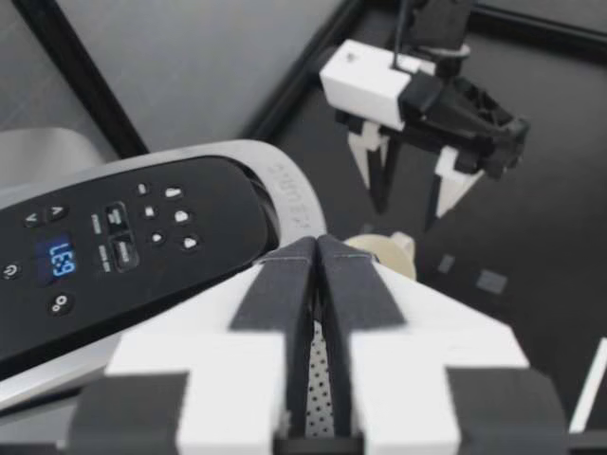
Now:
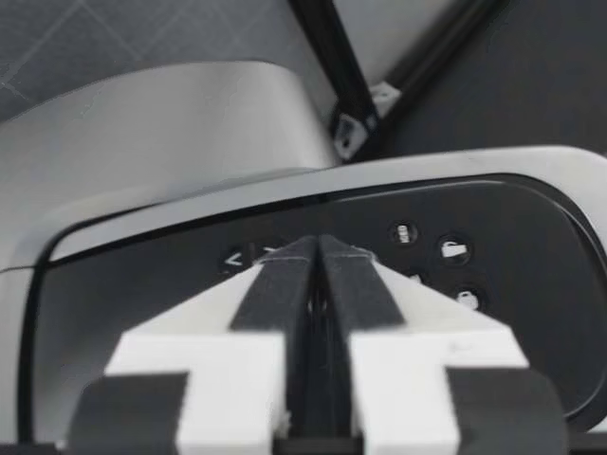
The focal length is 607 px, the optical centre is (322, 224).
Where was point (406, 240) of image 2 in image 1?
[143, 194]
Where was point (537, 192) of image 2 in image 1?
[223, 163]
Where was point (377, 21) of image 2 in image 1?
[175, 144]
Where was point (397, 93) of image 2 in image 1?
hidden
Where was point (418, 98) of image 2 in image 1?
hidden
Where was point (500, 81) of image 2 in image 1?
hidden
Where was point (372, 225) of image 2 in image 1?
[122, 190]
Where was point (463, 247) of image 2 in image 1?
[178, 193]
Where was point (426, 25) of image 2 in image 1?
hidden
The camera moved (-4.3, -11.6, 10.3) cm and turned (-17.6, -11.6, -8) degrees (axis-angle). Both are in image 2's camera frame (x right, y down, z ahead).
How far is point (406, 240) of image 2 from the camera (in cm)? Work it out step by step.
Same point in image 1: (143, 194)
Lens distortion: small
With the camera's turn undone = (143, 194) rotated by (17.6, 11.6, 8) degrees = (283, -15)
Parallax in y = -15 − 240 = -255 px
Pixels from centre = -15 − 224 = -239 px
Depth = (focal length × move down − pixels from centre × move ahead) / parallax = (607 × (-11.6) − (-239) × 10.3) / (-255) = (-7041.2 − (-2461.7)) / (-255) = -4579.5 / (-255) = 18.0 cm
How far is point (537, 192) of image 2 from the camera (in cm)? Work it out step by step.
Same point in image 1: (223, 163)
Lens distortion: small
With the camera's turn undone = (223, 163) rotated by (17.6, 11.6, 8) degrees = (368, -42)
Parallax in y = -42 − 192 = -234 px
Pixels from centre = -42 − 224 = -266 px
Depth = (focal length × move down − pixels from centre × move ahead) / parallax = (607 × (-11.6) − (-266) × 10.3) / (-234) = (-7041.2 − (-2739.8)) / (-234) = -4301.4 / (-234) = 18.4 cm
